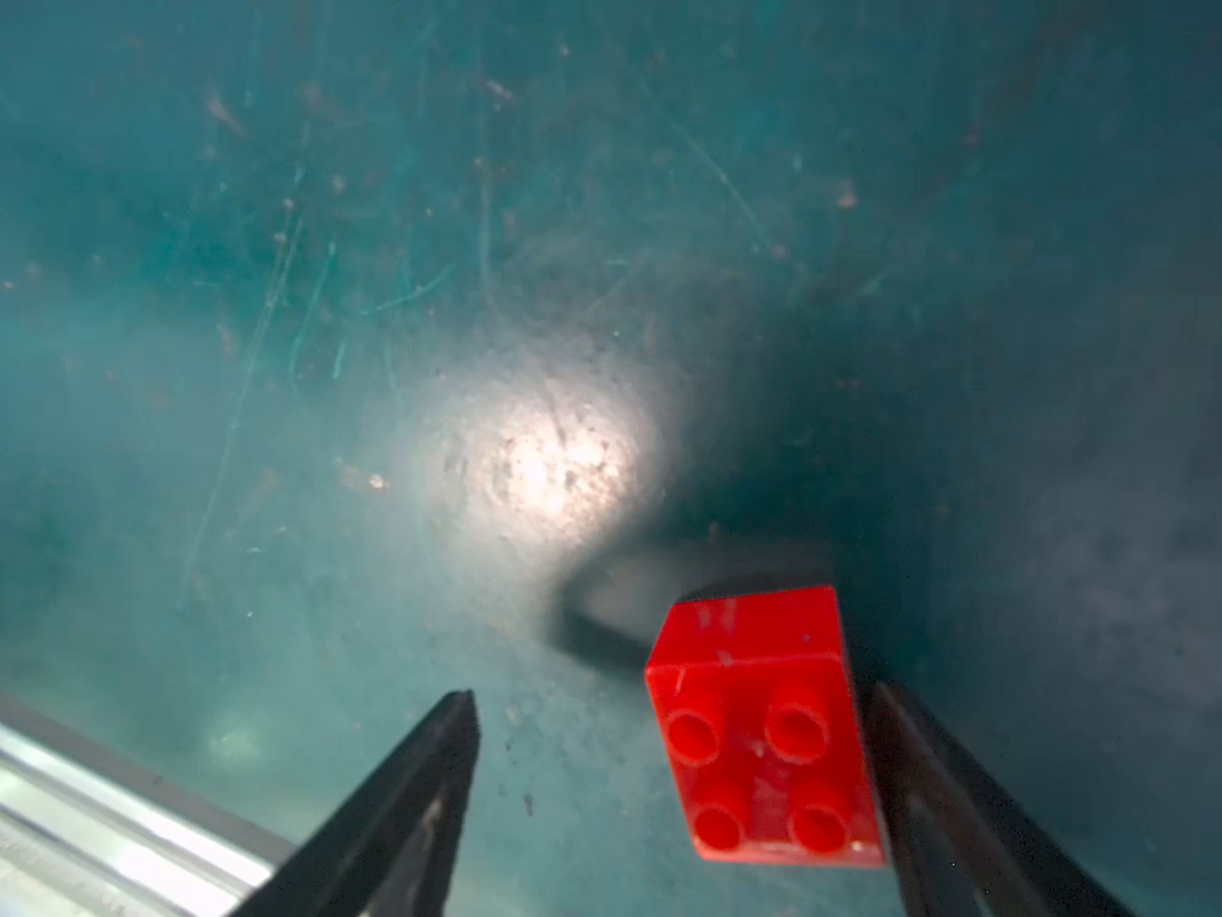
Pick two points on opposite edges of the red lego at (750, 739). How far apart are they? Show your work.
True size ≈ 2.9 cm
Edges: (669, 755), (856, 720)
Size in the image = √((856 - 669)² + (755 - 720)²) = 190 px
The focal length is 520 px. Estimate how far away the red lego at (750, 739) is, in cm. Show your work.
Distance = focal length · true size / size in the image = 520 · 2.9 / 190 = 7.9 cm
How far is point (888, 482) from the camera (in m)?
0.086
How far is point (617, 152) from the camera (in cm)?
8.5
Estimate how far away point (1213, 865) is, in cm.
8.6
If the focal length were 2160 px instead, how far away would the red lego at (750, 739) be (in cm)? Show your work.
Distance = focal length · true size / size in the image = 2160 · 2.9 / 190 = 33.0 cm
